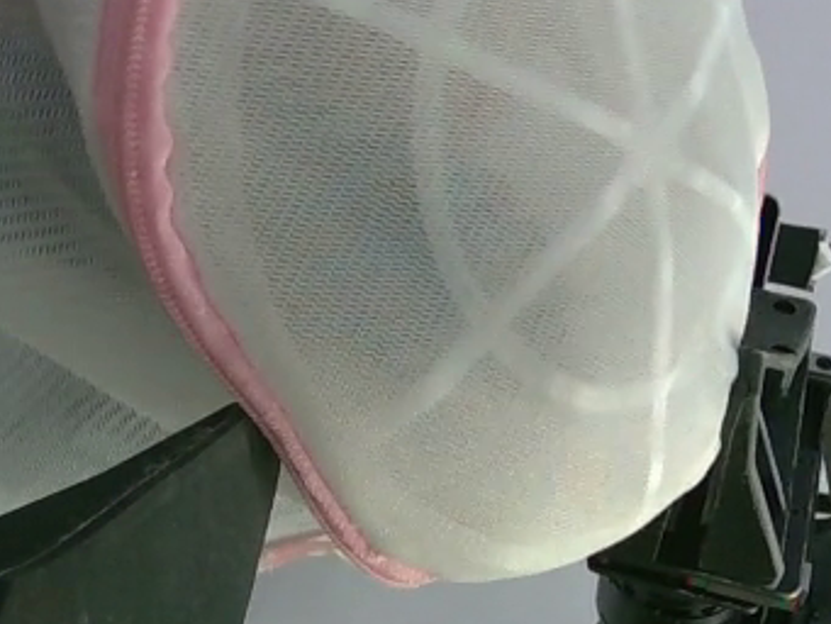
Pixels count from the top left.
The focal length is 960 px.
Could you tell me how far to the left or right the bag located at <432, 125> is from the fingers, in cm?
1.5 left

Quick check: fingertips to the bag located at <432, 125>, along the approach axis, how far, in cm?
1.7

